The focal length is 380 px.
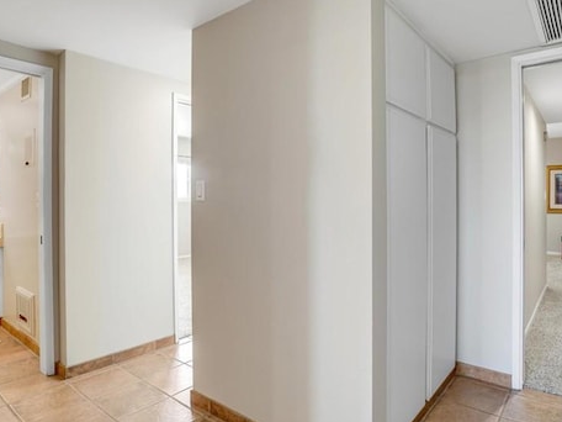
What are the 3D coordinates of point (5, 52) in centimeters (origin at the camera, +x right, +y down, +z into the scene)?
(-179, -104, 256)

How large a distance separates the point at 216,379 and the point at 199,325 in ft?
1.04

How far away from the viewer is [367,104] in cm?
151

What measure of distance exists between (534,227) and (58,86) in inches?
170

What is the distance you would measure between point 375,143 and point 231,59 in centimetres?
102

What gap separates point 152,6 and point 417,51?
1444mm

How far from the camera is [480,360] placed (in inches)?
98.9

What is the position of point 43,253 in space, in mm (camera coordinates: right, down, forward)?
(-1645, 290, 2779)

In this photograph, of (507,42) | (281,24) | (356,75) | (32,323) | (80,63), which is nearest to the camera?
(356,75)

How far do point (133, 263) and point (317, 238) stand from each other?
1.89 metres

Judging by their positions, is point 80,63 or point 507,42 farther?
point 80,63

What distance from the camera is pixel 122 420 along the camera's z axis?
2.23m

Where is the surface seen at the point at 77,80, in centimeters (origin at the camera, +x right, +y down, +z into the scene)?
(-142, -92, 272)

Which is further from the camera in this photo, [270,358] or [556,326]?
[556,326]

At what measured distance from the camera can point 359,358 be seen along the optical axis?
5.20 ft

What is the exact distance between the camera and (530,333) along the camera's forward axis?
10.7ft

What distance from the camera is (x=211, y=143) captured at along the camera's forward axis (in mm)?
2211

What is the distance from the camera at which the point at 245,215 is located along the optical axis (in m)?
2.02

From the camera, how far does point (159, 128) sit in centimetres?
317

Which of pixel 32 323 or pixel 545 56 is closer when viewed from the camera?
pixel 545 56

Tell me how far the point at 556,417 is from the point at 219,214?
2191mm

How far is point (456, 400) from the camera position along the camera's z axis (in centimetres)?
227

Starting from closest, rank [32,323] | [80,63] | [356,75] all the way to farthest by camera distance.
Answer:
1. [356,75]
2. [80,63]
3. [32,323]
